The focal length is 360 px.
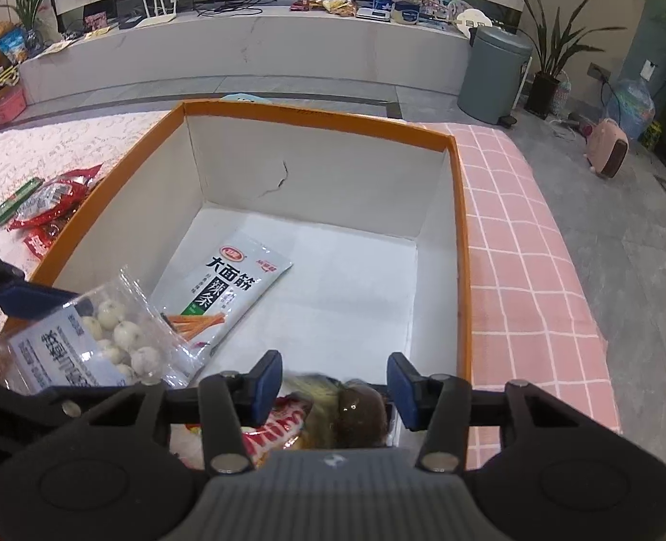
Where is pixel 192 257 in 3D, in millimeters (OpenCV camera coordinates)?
(-118, -11, 287)

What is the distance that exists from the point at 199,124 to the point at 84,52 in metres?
1.885

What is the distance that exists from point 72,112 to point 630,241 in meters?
2.549

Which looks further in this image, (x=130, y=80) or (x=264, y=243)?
(x=130, y=80)

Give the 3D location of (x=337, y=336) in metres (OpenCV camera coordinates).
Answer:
(0.003, 0.047, 0.254)

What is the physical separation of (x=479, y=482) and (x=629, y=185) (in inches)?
72.04

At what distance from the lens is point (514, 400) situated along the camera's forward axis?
0.076m

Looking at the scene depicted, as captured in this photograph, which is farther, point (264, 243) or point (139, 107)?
point (139, 107)

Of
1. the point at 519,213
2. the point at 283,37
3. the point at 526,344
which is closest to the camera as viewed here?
the point at 526,344

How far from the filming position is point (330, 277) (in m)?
0.285

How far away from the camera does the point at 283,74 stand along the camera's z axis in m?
1.465

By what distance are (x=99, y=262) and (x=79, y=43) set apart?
1.972m

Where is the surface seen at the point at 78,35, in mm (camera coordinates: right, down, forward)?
(-1478, -1369, 1349)

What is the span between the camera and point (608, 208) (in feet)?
3.545

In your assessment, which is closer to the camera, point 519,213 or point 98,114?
point 519,213

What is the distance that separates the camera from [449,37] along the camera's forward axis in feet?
4.030

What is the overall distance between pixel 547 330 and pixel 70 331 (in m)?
0.337

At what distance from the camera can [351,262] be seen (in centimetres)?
29.5

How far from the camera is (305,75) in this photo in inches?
57.50

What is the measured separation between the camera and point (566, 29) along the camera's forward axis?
43.98 inches

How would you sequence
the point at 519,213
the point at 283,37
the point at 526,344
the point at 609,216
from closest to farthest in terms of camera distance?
the point at 526,344 → the point at 519,213 → the point at 609,216 → the point at 283,37

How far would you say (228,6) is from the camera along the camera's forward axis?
1.363 meters

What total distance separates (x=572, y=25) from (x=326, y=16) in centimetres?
122.0
